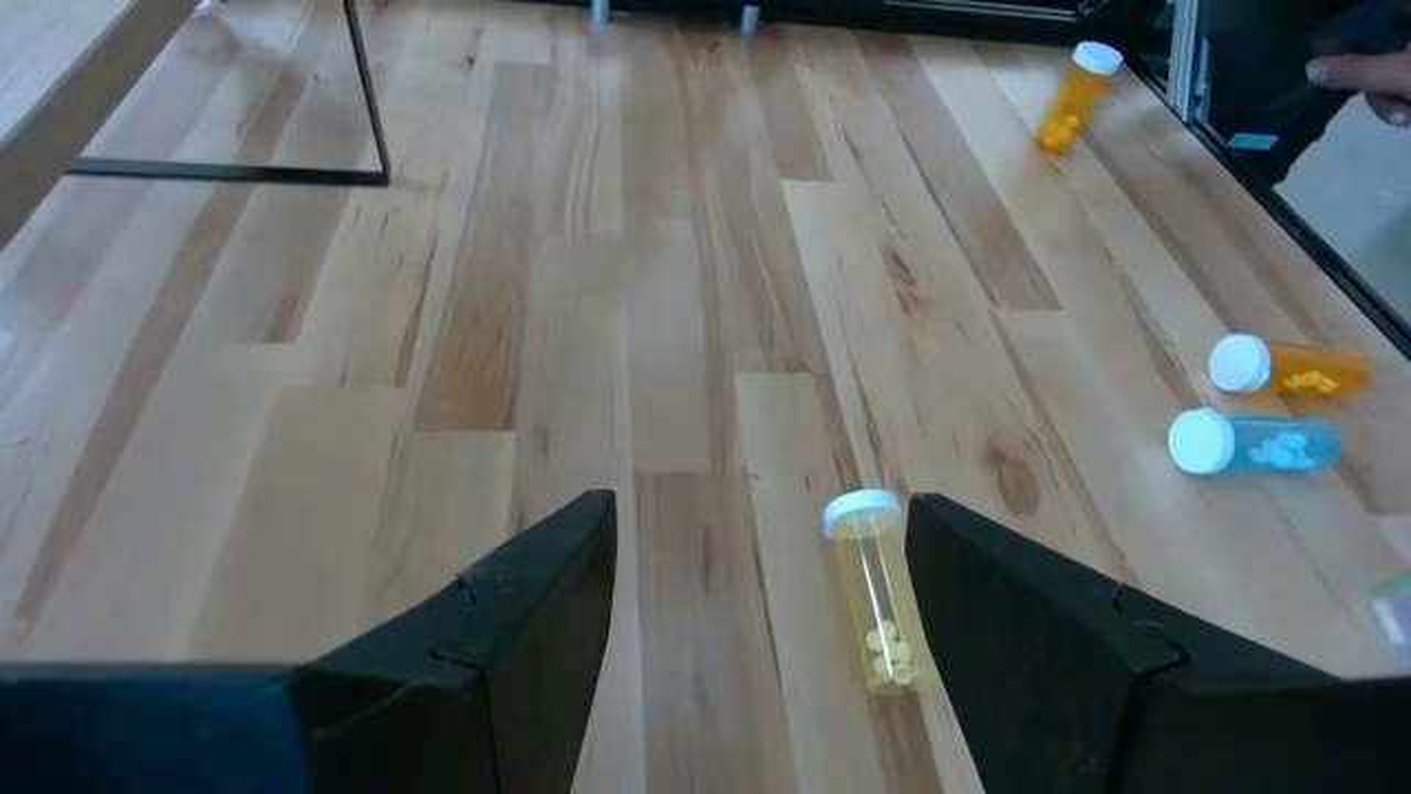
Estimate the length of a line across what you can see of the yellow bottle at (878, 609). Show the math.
True size: about 6.6 cm
Endpoints: (857, 489), (894, 693)
Size in pixels = sqrt((894 - 857)^2 + (693 - 489)^2) = 207 px
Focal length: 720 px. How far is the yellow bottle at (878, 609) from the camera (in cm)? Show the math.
Depth = focal length * true size / size in pixels = 720 * 6.6 / 207 = 23.0 cm
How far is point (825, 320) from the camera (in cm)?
33.1
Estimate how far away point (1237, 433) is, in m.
0.287
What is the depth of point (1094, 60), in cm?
41.3
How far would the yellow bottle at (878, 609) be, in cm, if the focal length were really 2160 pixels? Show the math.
Depth = focal length * true size / size in pixels = 2160 * 6.6 / 207 = 68.9 cm
